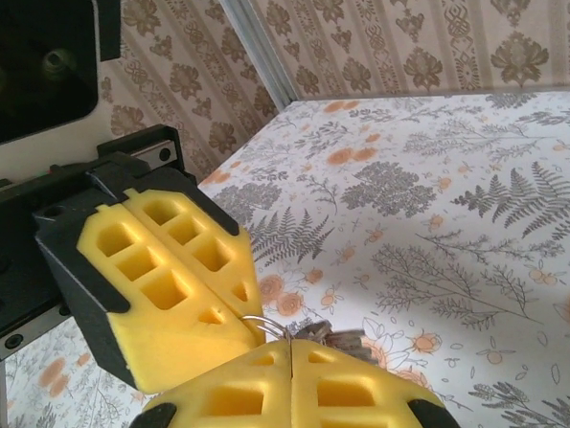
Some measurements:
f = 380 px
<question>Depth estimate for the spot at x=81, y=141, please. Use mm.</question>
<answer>Around 135 mm</answer>
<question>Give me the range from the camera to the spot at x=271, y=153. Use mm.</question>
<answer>Around 677 mm</answer>
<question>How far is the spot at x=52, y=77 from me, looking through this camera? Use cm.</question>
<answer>Around 10.5 cm</answer>
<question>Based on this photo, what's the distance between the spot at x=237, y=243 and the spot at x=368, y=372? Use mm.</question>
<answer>Around 63 mm</answer>
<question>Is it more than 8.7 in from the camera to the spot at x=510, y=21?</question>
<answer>Yep</answer>
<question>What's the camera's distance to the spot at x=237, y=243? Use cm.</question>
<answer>Around 12.2 cm</answer>
